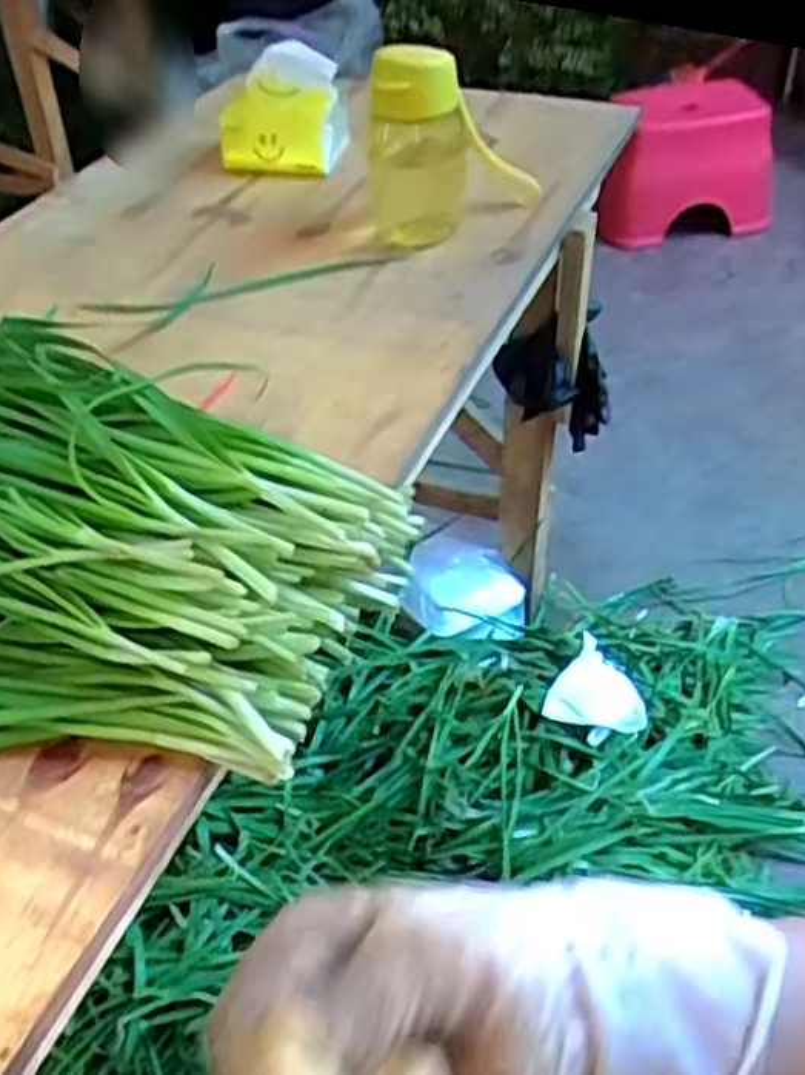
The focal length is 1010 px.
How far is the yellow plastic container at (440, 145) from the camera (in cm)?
74.9
